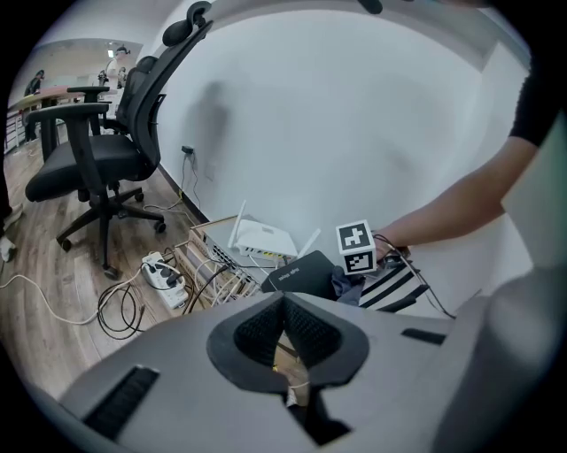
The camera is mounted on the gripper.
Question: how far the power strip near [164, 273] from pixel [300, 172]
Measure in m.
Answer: 0.601m

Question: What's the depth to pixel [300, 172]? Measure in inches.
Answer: 17.3in

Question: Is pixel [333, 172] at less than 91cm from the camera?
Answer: yes

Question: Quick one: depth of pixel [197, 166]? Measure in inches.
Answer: 27.4in

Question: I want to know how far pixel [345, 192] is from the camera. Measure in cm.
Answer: 39.3cm

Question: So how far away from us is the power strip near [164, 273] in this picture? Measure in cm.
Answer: 36.6cm

